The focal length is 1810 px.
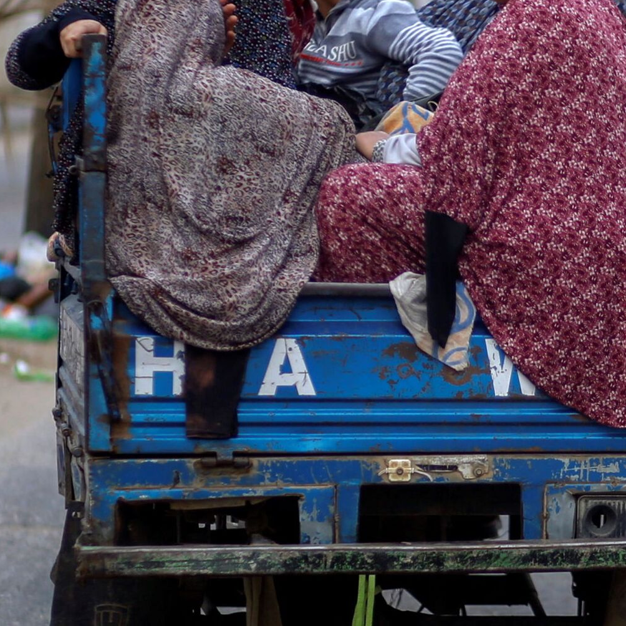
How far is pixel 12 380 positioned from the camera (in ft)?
30.0

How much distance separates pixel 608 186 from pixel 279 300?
742mm

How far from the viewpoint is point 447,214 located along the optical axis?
12.4ft

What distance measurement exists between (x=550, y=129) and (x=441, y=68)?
2.51ft

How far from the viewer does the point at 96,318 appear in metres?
3.65

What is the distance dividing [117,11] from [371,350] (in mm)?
896

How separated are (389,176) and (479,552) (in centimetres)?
83

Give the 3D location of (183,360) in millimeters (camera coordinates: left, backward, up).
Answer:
(259, -3663, -94)

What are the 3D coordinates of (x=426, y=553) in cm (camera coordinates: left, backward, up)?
(-23, -365, -48)

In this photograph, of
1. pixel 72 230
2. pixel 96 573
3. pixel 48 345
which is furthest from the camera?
pixel 48 345

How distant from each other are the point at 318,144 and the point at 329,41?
96cm

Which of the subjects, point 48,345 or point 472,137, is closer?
point 472,137

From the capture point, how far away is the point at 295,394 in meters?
3.71

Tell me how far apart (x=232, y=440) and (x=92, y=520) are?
320 mm

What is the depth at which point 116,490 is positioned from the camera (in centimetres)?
366

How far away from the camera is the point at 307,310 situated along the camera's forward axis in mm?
3705

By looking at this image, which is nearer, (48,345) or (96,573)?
(96,573)

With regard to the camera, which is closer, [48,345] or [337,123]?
[337,123]

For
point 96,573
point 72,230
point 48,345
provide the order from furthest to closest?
point 48,345 > point 72,230 > point 96,573

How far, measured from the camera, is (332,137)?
13.2 feet

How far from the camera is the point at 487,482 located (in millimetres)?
3737

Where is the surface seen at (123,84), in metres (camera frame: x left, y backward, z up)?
(0.39, -3.73, 0.47)

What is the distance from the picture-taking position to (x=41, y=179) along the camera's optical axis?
10827 millimetres
